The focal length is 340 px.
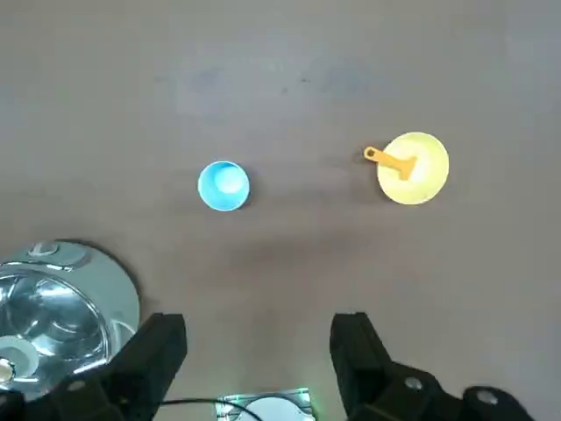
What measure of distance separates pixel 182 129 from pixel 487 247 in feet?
1.965

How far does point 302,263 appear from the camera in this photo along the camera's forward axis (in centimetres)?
63.5

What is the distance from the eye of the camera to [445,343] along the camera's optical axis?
2.256 feet

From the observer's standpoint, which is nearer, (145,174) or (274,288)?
(145,174)

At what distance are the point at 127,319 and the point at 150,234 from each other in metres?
0.149

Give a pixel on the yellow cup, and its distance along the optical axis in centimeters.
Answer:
[417, 169], 59.3 centimeters

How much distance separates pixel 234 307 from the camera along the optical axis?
65.2 centimetres

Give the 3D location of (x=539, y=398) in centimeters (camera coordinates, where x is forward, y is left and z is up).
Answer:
(73.0, -55.5, -39.9)

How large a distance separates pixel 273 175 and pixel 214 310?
0.927 ft

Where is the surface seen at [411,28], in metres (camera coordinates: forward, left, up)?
(0.544, -0.208, 0.301)

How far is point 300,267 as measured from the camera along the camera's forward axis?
25.05 inches

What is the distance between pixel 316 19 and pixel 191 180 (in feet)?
1.090

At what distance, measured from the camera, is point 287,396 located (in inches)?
27.79

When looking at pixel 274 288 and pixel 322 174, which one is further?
pixel 274 288

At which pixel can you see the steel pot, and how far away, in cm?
(53, 307), 58.4 cm

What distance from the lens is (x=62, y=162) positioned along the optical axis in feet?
1.884

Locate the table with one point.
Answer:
(289,70)

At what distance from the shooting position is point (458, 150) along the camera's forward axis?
1.948 ft

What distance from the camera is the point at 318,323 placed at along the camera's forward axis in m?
0.666
